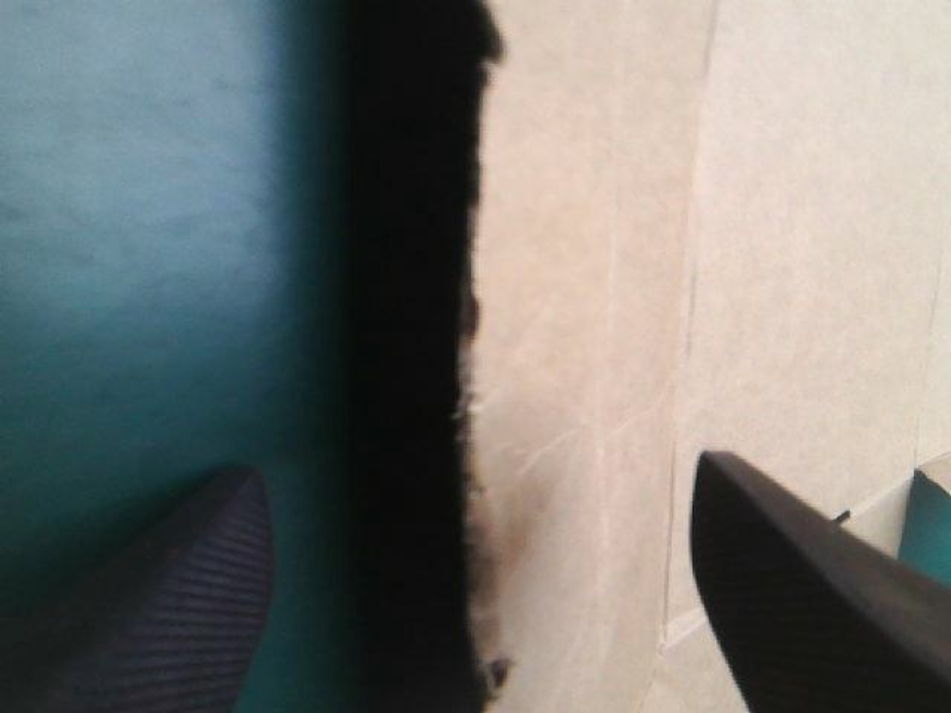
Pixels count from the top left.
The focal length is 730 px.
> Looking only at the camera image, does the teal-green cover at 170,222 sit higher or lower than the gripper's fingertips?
In the camera image, the teal-green cover at 170,222 appears higher than the gripper's fingertips.
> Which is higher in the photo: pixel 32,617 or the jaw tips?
The jaw tips are higher in the photo.
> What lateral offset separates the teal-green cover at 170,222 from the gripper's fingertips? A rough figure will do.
My estimate is 4 cm to the left.
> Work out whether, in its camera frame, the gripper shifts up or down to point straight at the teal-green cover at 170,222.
Go up to aim at the teal-green cover at 170,222.
